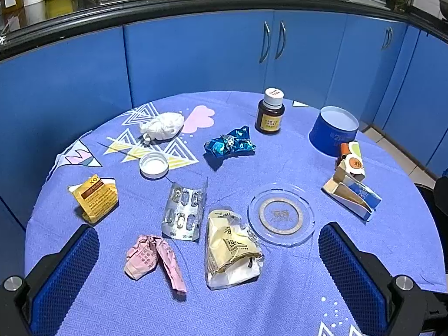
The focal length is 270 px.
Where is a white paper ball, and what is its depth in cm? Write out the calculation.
Pixel: (162, 128)
Opposite edges: (158, 115), (169, 140)
Apparent size = sqrt((169 - 158)**2 + (140 - 115)**2) = 27 px
Actual size ~ 4.2 cm
Distance = focal length * actual size / apparent size = 270 * 4.2 / 27 = 42.0 cm
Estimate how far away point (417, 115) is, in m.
1.168
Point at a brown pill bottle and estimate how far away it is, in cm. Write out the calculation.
Pixel: (270, 117)
Opposite edges: (268, 133), (273, 87)
Apparent size = sqrt((273 - 268)**2 + (133 - 87)**2) = 46 px
Actual size ~ 7.4 cm
Distance = focal length * actual size / apparent size = 270 * 7.4 / 46 = 43.4 cm
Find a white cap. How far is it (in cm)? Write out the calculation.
Pixel: (154, 164)
Opposite edges: (139, 167), (168, 162)
Apparent size = sqrt((168 - 139)**2 + (167 - 162)**2) = 29 px
Actual size ~ 4.1 cm
Distance = focal length * actual size / apparent size = 270 * 4.1 / 29 = 38.2 cm
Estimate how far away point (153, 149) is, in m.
0.394
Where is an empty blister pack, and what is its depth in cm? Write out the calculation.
Pixel: (186, 210)
Opposite edges: (165, 209), (202, 216)
Apparent size = sqrt((202 - 165)**2 + (216 - 209)**2) = 38 px
Actual size ~ 4.3 cm
Distance = focal length * actual size / apparent size = 270 * 4.3 / 38 = 30.6 cm
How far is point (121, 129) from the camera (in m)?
0.423
